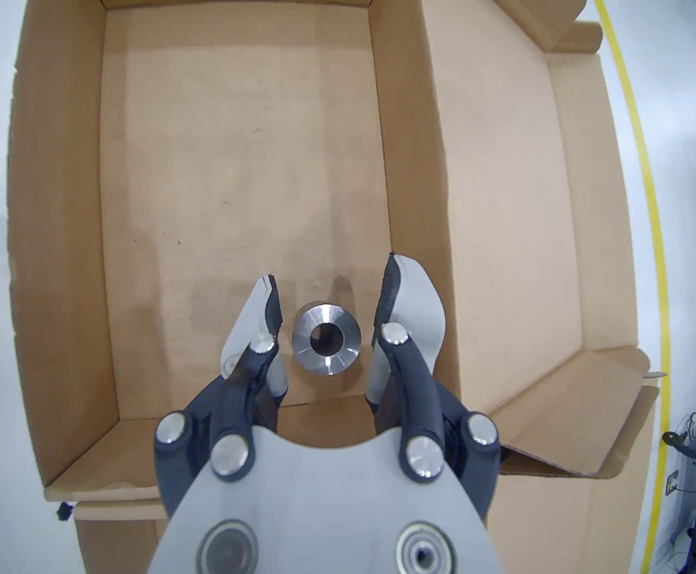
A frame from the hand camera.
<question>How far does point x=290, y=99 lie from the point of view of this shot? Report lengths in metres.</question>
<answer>Around 0.186 metres.</answer>
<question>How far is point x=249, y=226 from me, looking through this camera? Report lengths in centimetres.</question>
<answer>Looks like 18.2 centimetres.</answer>
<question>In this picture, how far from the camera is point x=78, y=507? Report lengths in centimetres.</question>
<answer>Maybe 10.4 centimetres.</answer>
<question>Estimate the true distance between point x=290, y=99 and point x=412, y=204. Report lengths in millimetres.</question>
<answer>My estimate is 119 millimetres.</answer>
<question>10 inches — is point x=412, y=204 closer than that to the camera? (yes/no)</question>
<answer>Yes</answer>
